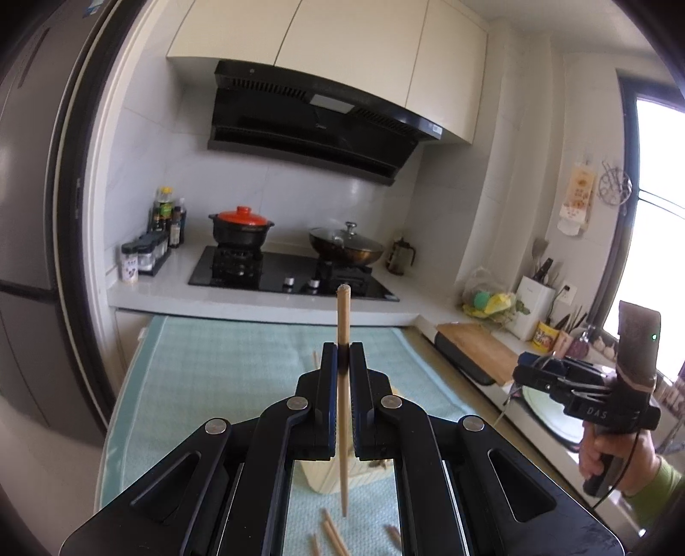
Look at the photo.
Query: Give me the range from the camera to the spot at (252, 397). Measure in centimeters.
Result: The camera is 47.4 centimeters from the spot at (252, 397).
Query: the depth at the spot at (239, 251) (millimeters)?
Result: Approximately 903 millimeters.
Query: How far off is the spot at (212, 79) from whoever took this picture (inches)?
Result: I'd estimate 28.6 inches.
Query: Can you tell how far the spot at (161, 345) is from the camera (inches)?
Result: Depth: 20.2 inches.
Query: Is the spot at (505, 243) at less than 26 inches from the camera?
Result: no
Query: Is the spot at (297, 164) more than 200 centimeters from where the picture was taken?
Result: no
